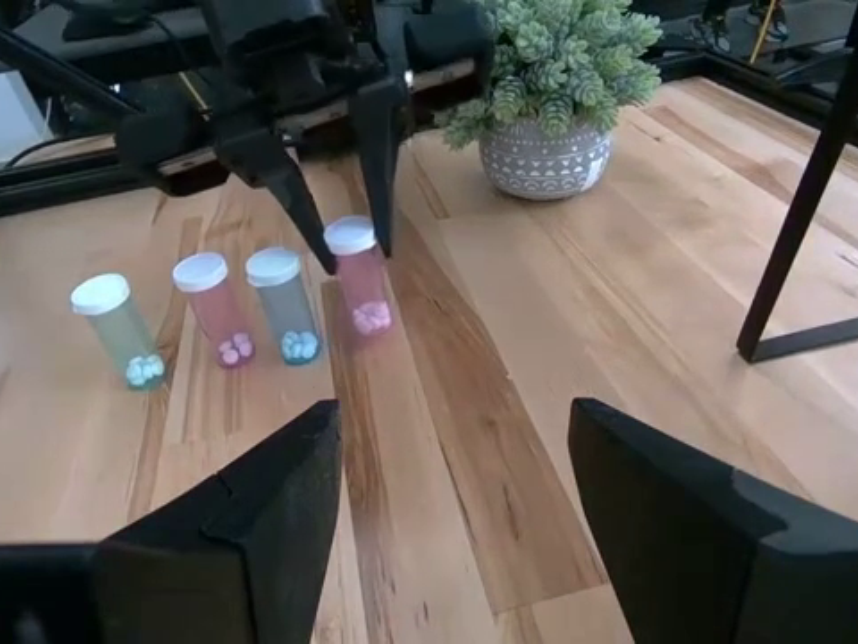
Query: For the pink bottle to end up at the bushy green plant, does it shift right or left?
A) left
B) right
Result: B)
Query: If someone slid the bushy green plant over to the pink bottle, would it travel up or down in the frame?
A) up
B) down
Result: B)
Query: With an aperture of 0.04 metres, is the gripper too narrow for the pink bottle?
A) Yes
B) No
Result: B)
